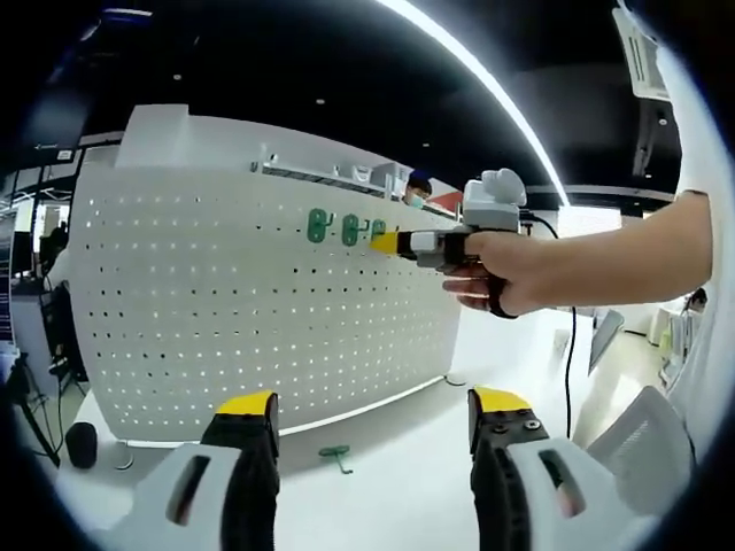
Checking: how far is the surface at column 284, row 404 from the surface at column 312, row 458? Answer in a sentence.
I'd say 92mm.
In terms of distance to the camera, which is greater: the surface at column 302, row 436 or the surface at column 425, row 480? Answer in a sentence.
The surface at column 302, row 436 lies farther out.
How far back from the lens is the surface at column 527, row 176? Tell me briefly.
About 3476mm from the camera.
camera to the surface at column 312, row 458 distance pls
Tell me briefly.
Roughly 269mm.
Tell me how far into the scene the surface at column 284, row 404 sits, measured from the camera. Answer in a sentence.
I'd estimate 308mm.
